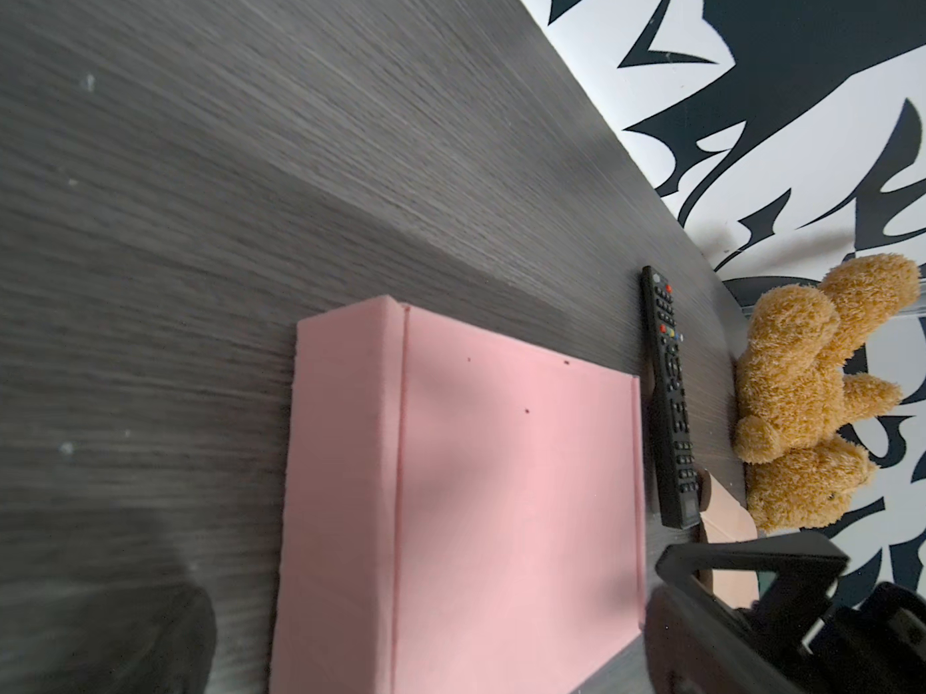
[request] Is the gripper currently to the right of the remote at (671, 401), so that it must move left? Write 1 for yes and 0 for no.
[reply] 0
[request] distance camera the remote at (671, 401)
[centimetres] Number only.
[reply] 31.4
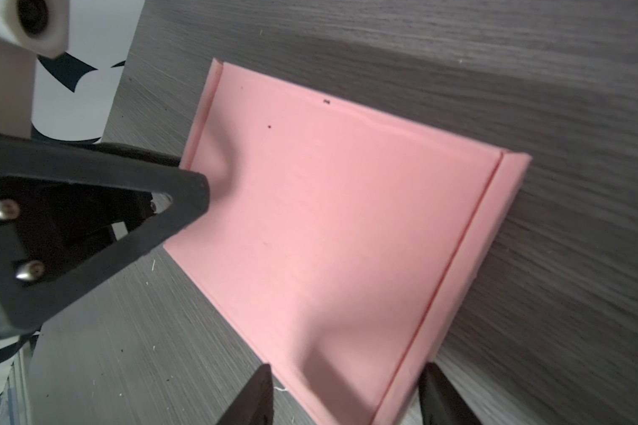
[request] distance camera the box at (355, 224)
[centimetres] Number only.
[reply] 9.8
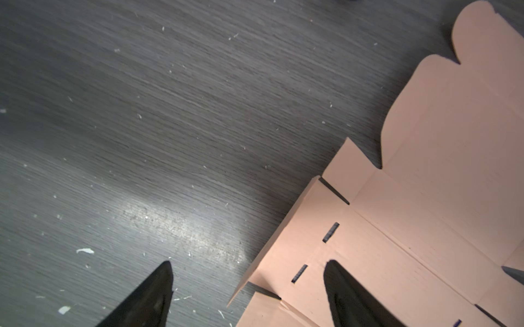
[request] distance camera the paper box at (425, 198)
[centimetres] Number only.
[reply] 15.9
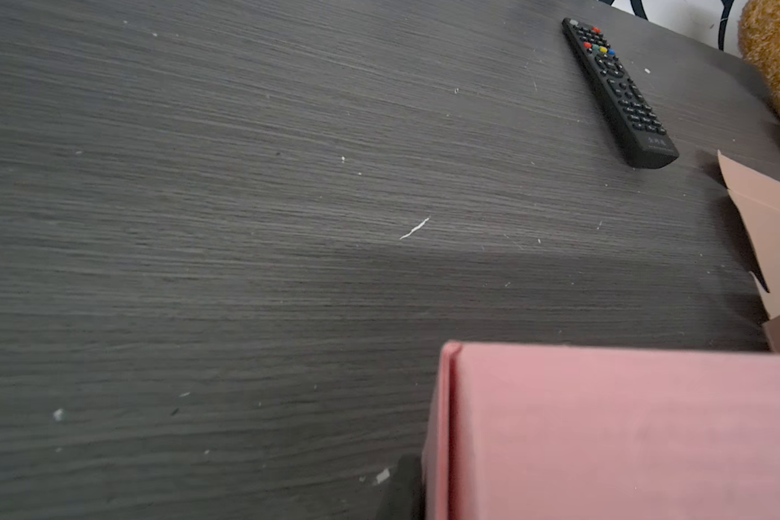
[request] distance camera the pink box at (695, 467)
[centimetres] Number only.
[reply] 5.9
